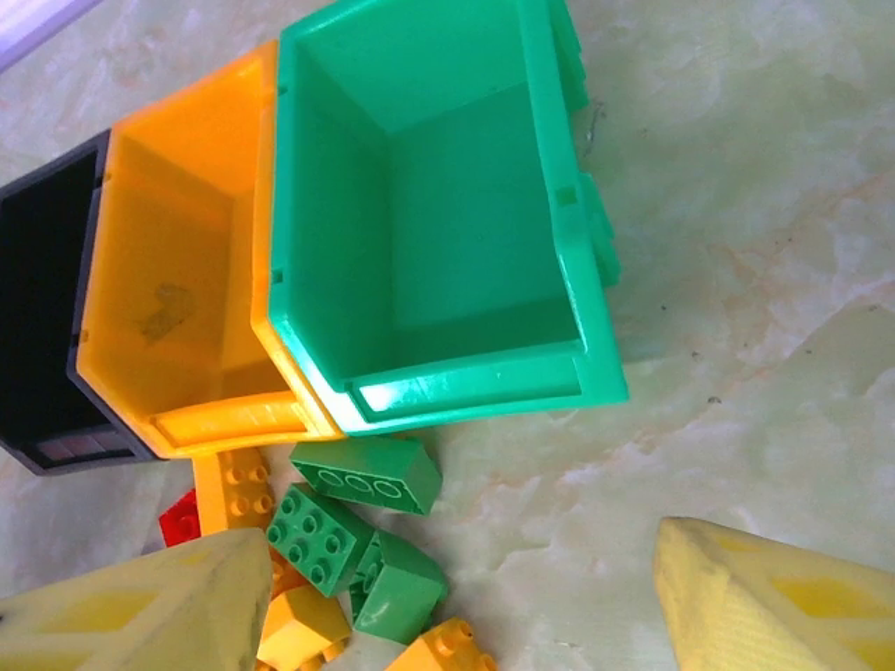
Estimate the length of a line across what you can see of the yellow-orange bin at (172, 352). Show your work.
Real size: about 18.3 cm
Endpoints: (159, 102), (217, 451)
Apparent size = sqrt((217 - 159)^2 + (451 - 102)^2) = 354 px
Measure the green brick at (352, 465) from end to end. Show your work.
Real size: about 7.1 cm
Endpoints: (291, 455), (441, 480)
Apparent size = sqrt((441 - 291)^2 + (480 - 455)^2) = 152 px
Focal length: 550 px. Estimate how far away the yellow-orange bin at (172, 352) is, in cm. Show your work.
Depth = focal length * real size / apparent size = 550 * 18.3 / 354 = 28.4 cm
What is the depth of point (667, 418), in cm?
21.6
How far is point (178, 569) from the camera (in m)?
0.07
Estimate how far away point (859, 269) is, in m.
0.20
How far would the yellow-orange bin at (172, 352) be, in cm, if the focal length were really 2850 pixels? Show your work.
Depth = focal length * real size / apparent size = 2850 * 18.3 / 354 = 147.3 cm
